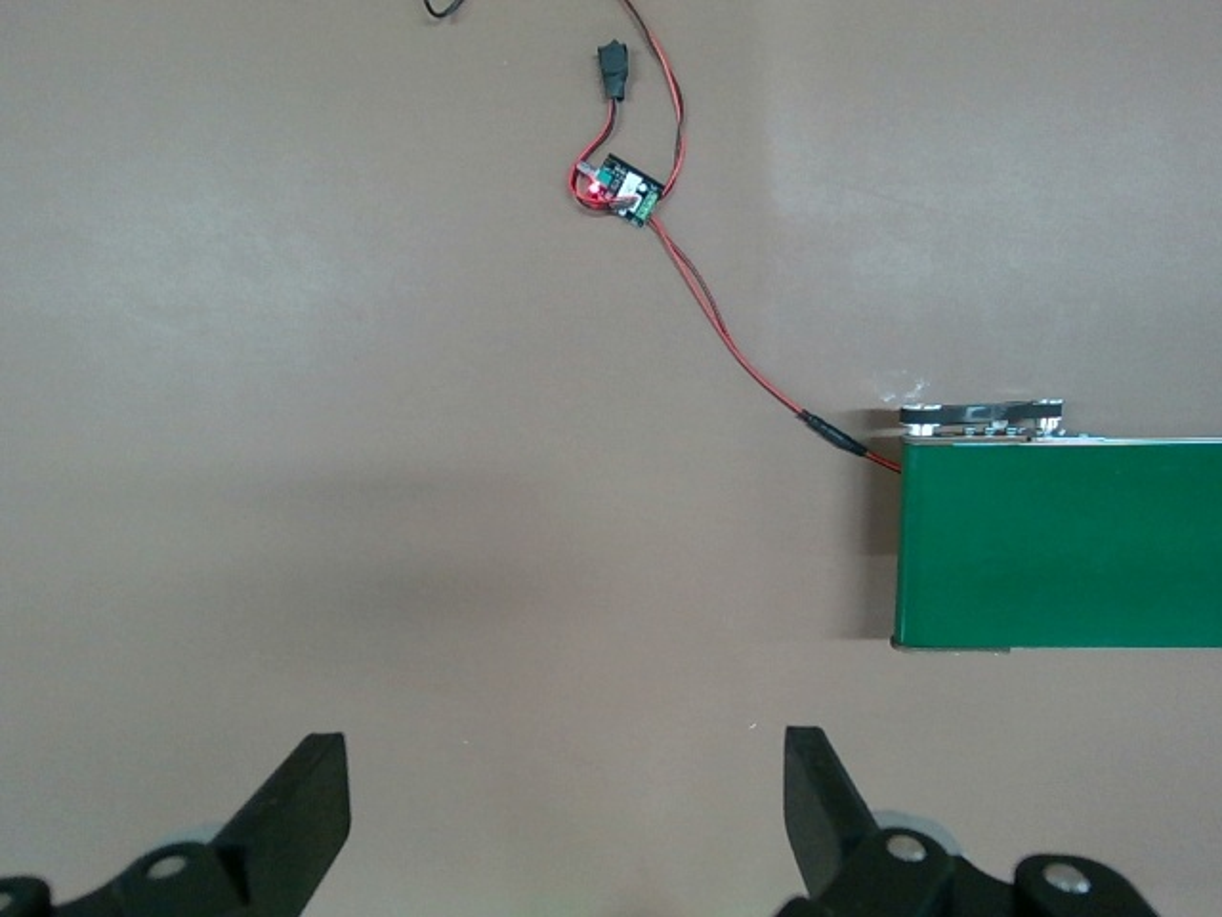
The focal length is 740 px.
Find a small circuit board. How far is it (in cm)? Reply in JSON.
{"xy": [621, 180], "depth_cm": 54.9}
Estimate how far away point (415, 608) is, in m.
0.628
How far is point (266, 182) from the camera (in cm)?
57.5
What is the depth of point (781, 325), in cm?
57.0
